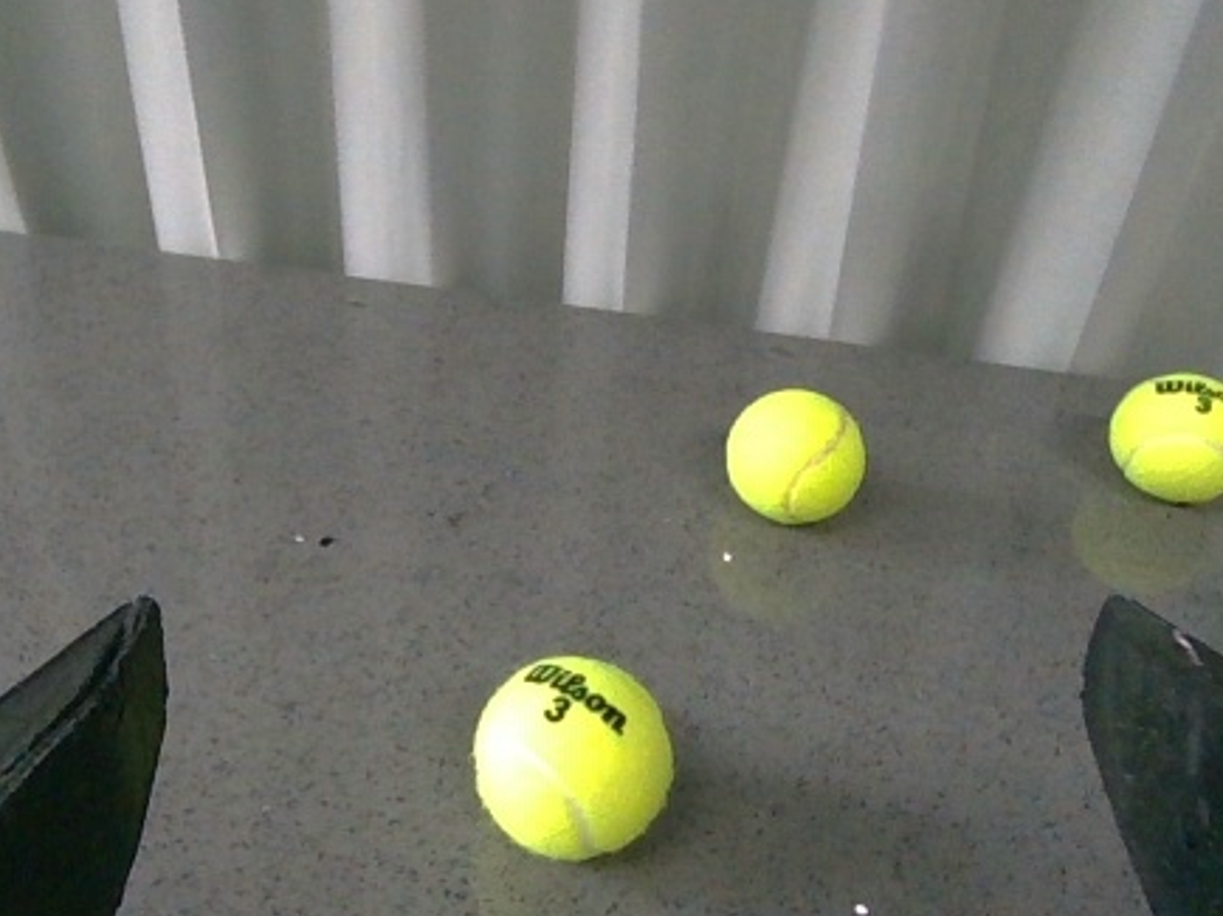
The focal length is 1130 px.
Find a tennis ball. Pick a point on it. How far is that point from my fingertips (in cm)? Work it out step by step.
Where the fingertips would meet: pixel (610, 645), depth ≈ 10.2 cm
Tennis ball: pixel (573, 742), depth ≈ 36.0 cm
Ahead = object depth - fingertip depth = 36.0 - 10.2 = 25.8 cm
Right of the fingertips ≈ 1.1 cm
Down from the fingertips ≈ 8.5 cm
Distance = √(ahead² + right² + down²) = √(25.8² + 1.1² + 8.5²) = 27.2 cm
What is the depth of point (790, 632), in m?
0.49
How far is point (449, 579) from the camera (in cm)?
51.2
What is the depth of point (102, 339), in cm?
69.3
